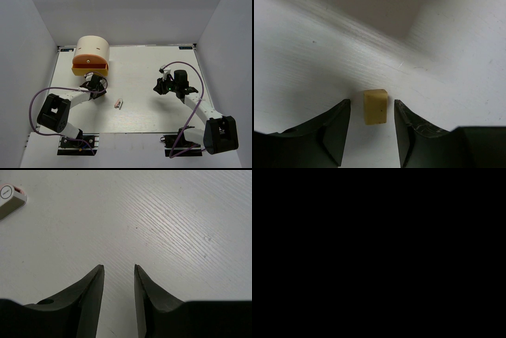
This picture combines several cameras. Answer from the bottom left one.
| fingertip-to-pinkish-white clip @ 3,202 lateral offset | 0.18 m left. |
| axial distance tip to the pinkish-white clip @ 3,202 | 0.14 m. |
